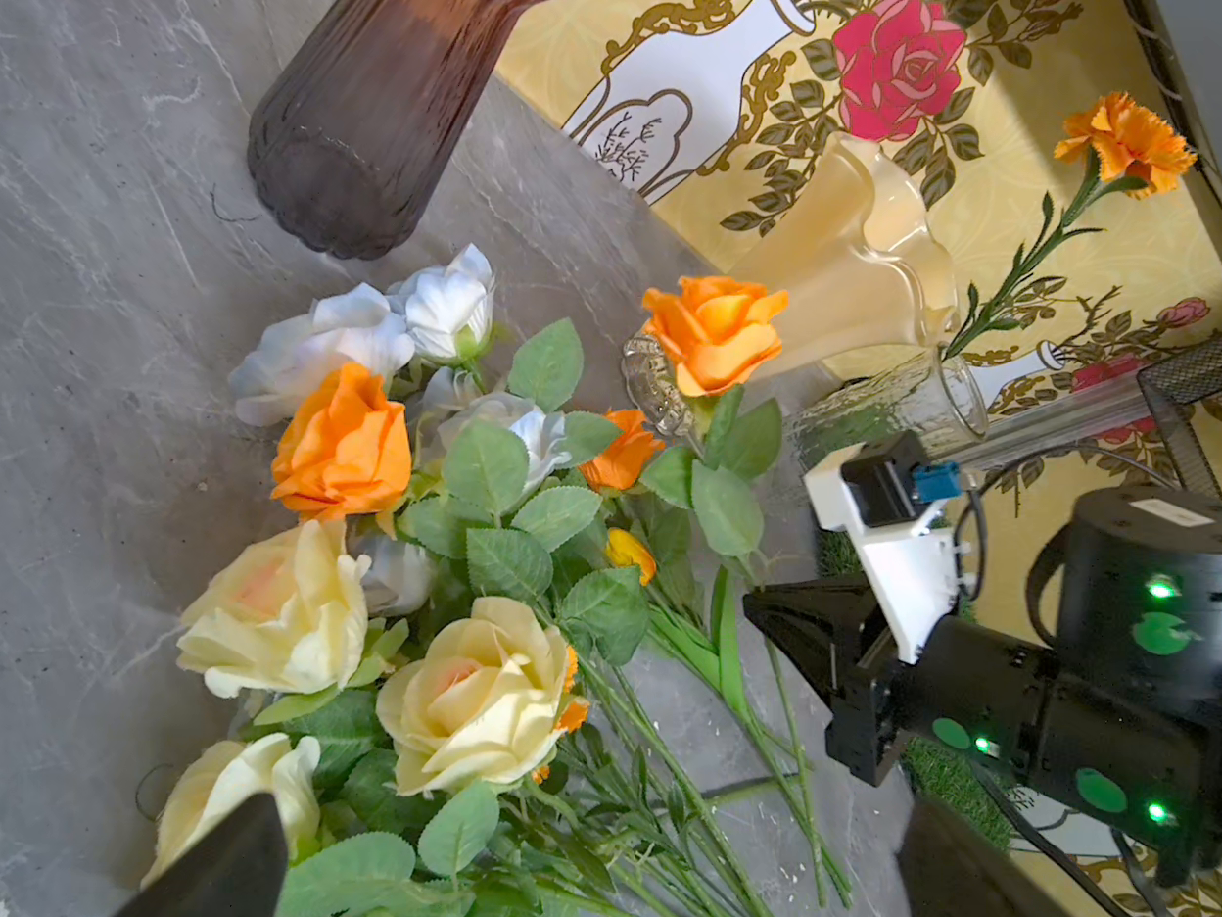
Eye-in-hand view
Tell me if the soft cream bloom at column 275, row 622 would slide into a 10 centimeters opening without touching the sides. yes
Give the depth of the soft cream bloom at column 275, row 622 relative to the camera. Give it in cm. 23.9 centimeters
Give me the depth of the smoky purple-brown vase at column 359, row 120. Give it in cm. 33.4 centimeters
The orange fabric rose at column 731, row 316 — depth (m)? 0.310 meters
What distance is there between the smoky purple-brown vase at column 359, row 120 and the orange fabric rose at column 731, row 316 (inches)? 8.3 inches
